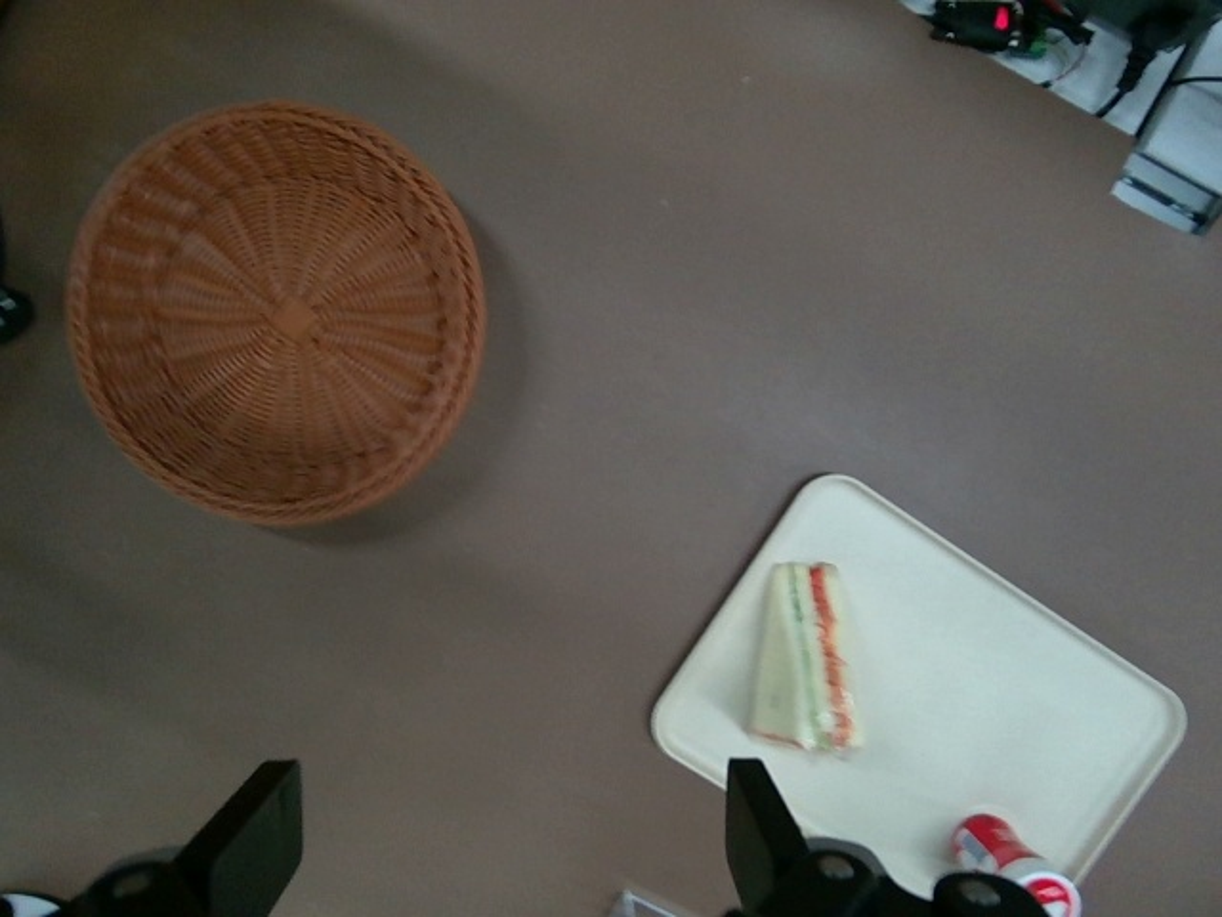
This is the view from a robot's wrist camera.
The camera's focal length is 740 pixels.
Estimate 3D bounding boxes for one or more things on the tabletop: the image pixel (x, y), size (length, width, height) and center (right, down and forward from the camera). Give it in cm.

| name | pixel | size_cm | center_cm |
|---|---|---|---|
| brown wicker basket | [277, 312] | [28.1, 28.0, 5.7] | [-23.5, -10.0, 54.5] |

